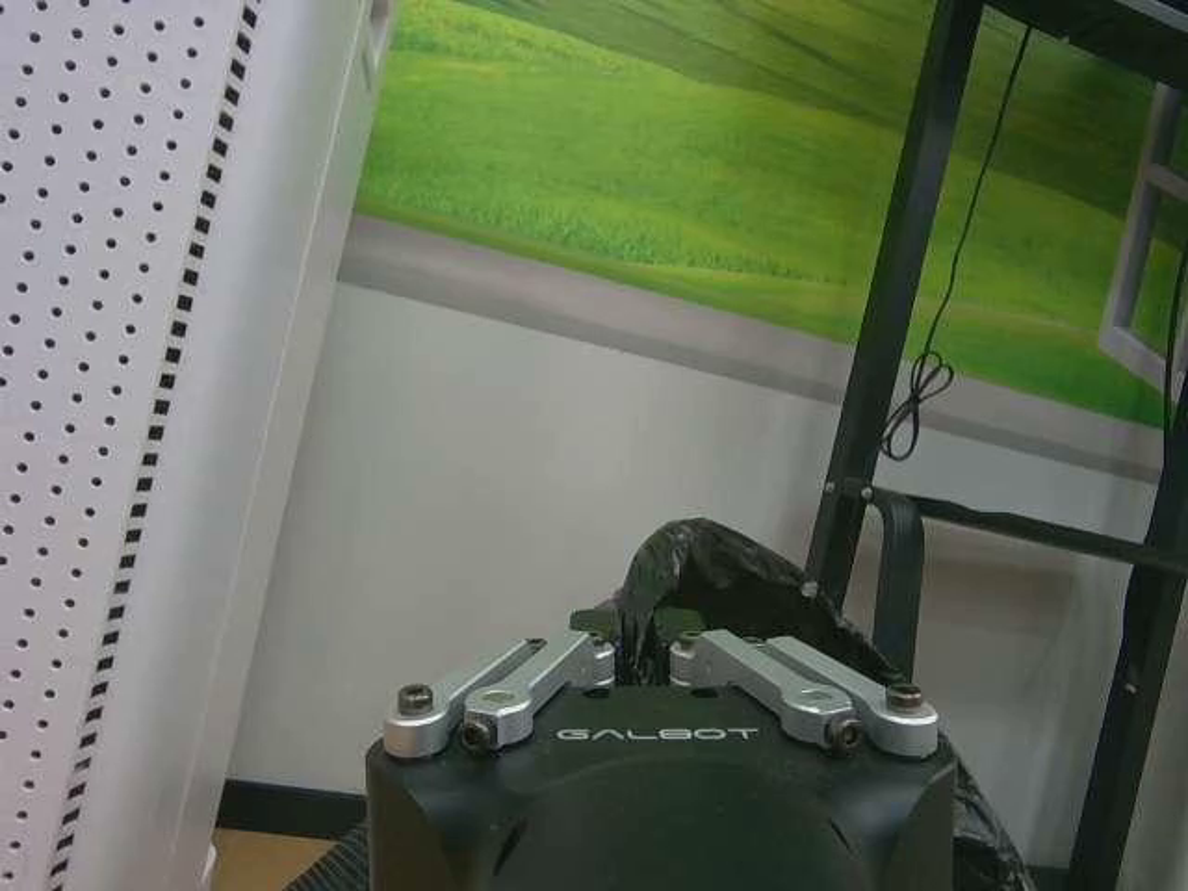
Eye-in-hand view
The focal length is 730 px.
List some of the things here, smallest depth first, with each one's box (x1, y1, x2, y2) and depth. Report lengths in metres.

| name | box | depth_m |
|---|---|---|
| white perforated metal panel | [0, 0, 260, 889] | 0.364 |
| black cable | [880, 26, 1032, 462] | 0.909 |
| black metal frame | [807, 0, 1188, 891] | 1.011 |

